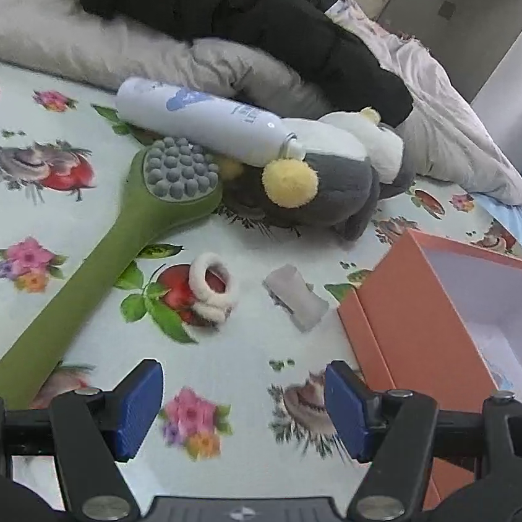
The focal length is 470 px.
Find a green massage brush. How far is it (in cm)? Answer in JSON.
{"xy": [116, 258], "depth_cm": 37.4}
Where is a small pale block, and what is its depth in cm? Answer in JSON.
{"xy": [299, 299], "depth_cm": 44.5}
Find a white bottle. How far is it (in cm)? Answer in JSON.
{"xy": [201, 119], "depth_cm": 47.5}
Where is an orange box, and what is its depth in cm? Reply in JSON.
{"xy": [406, 332], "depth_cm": 39.5}
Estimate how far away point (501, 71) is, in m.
1.76
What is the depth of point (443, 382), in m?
0.35
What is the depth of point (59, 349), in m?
0.30
